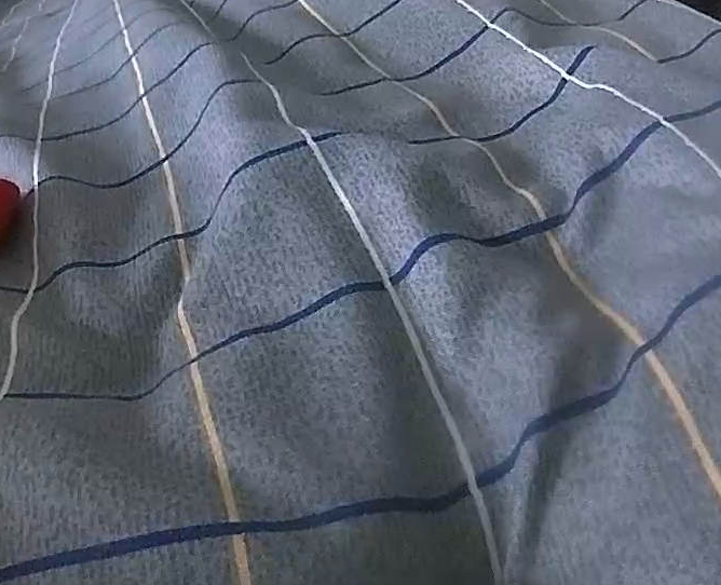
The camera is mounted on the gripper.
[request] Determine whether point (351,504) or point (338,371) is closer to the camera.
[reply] I'd say point (351,504).
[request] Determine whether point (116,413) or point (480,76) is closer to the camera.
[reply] I'd say point (116,413).
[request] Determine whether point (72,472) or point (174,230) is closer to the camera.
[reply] I'd say point (72,472).
